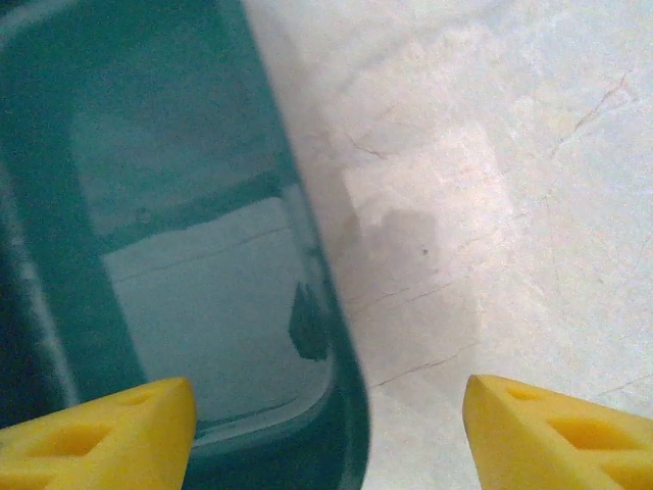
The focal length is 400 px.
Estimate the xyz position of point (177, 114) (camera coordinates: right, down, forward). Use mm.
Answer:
(-63, -57, 173)

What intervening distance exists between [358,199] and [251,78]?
0.220 feet

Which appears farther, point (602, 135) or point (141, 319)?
point (141, 319)

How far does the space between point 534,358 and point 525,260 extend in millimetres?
38

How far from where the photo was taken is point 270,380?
0.168 meters

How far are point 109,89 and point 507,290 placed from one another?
0.623ft

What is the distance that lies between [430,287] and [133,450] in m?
0.120

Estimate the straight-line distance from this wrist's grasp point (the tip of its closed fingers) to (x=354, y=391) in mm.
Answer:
11

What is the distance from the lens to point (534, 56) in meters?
0.150

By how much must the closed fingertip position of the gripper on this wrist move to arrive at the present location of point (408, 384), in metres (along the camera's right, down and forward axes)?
(0.033, 0.020, 0.068)

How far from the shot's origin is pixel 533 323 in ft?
0.499

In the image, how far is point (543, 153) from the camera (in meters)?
0.150

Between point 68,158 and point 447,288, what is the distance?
0.582ft

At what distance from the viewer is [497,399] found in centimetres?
7.6

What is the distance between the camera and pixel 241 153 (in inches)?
6.60

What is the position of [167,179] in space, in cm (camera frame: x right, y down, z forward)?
(-6.7, -2.9, 17.5)

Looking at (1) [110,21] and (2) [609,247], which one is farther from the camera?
(1) [110,21]

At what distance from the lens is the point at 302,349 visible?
0.165 meters

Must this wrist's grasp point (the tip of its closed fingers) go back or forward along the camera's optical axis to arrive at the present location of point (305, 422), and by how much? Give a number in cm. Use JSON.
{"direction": "forward", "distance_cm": 7.1}

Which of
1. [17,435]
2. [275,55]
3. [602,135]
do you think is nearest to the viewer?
[17,435]

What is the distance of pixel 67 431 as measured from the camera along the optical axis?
7.0 cm

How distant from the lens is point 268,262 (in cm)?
16.7

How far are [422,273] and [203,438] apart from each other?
118 millimetres

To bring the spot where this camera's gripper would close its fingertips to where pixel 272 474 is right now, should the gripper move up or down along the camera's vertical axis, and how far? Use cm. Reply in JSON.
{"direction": "down", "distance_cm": 5.5}

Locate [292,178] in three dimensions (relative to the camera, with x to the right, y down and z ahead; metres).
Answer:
(-0.012, -0.028, 0.163)

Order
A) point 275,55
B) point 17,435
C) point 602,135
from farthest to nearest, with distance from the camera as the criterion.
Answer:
point 275,55, point 602,135, point 17,435

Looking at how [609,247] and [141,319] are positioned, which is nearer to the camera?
[609,247]
